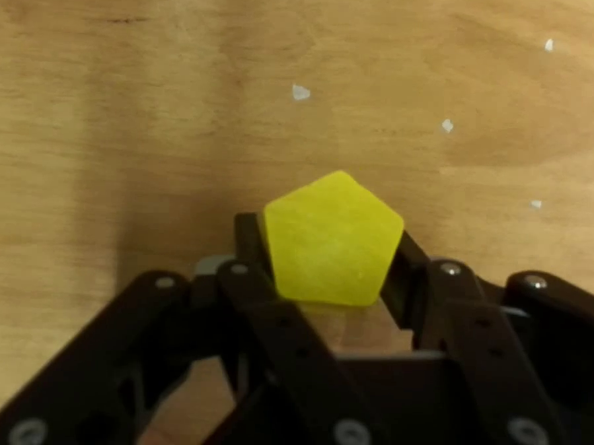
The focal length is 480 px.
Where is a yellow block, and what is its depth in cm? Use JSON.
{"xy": [334, 229], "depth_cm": 14.2}
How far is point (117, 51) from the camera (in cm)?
19.8
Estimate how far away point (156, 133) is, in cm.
19.7
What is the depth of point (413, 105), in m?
0.208
